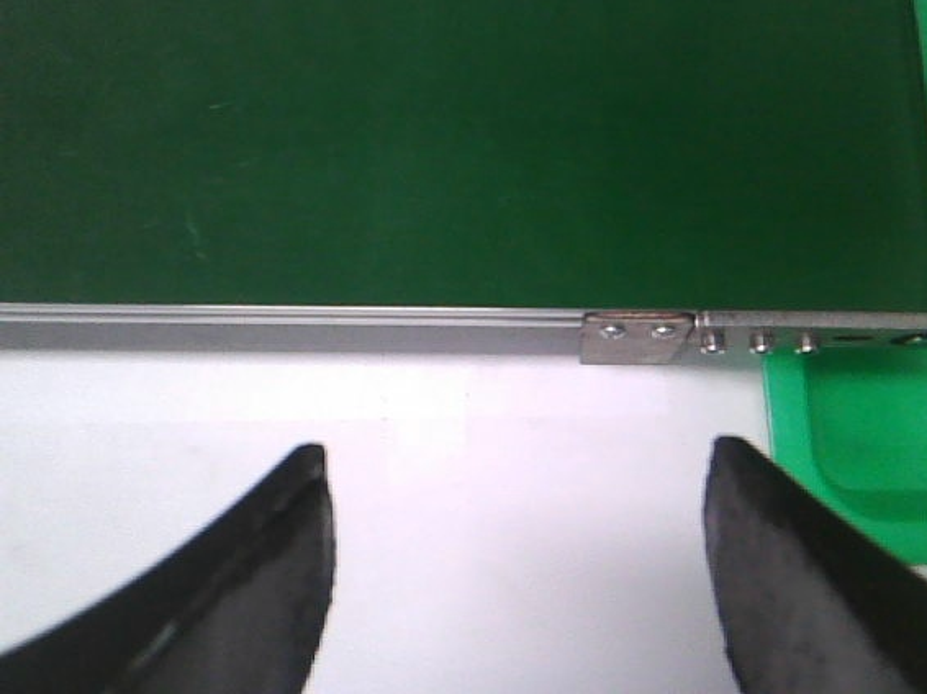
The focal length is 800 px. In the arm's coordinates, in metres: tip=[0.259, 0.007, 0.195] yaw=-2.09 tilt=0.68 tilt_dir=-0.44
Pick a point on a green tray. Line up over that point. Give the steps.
Green tray: pixel (852, 432)
Going straight down, the gripper lands at: (570, 532)
Gap right in the picture ≈ 0.104 m
Gap up in the picture ≈ 0.033 m
Picture right, in the arm's axes = (cos(yaw), sin(yaw)) = (cos(-2.09), sin(-2.09)) = (-0.496, -0.868)
Picture up, in the arm's axes = (-sin(yaw), cos(yaw)) = (0.868, -0.496)
Move = gap right × picture right + gap up × picture up = 0.104 × (-0.496, -0.868) + 0.033 × (0.868, -0.496) = (-0.023, -0.107) m
Target = tip + move = (0.259, 0.007) + (-0.023, -0.107) = (0.236, -0.100) m
Length of the move = √((-0.023)² + (-0.107)²) = 0.109 m
Lined up already (within 0.02 m)? 0.109 ≥ 0.02, so no
